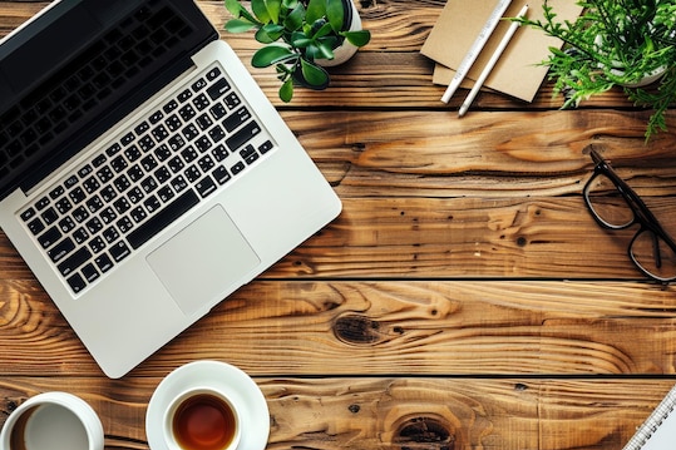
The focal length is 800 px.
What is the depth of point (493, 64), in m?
1.104
